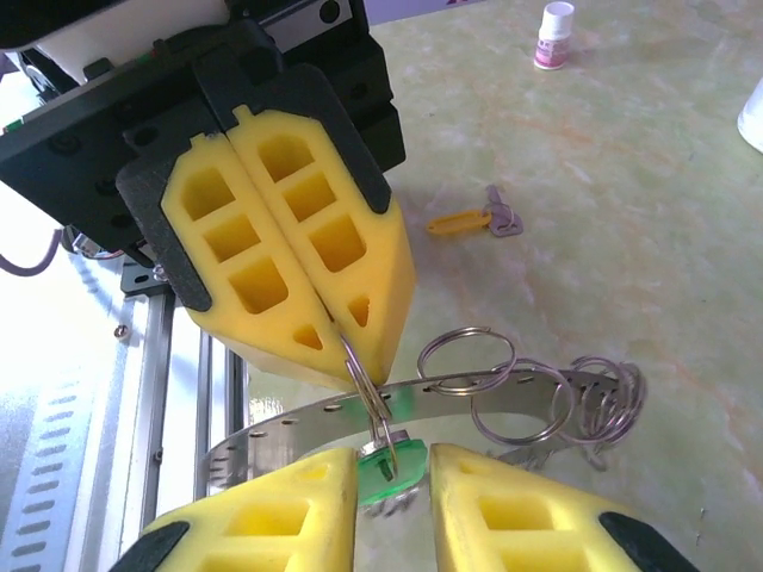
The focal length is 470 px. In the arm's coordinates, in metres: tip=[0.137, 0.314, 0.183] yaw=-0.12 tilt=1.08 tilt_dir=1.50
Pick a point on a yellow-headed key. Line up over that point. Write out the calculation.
Yellow-headed key: pixel (460, 221)
Going straight down, the gripper lands at: (427, 563)
Offset right in the picture ≈ 0.041 m
Offset up in the picture ≈ 0.219 m
Picture right, in the arm's axes = (cos(yaw), sin(yaw)) = (cos(-0.12), sin(-0.12)) = (0.993, -0.120)
Picture up, in the arm's axes = (-sin(yaw), cos(yaw)) = (0.120, 0.993)
Move = offset right × picture right + offset up × picture up = 0.041 × (0.993, -0.120) + 0.219 × (0.120, 0.993) = (0.067, 0.213) m
New position = tip + move = (0.137, 0.314) + (0.067, 0.213) = (0.204, 0.527) m
Length of the move = √(0.067² + 0.213²) = 0.223 m
Lined up already (within 0.02 m)? 0.223 ≥ 0.02, so no
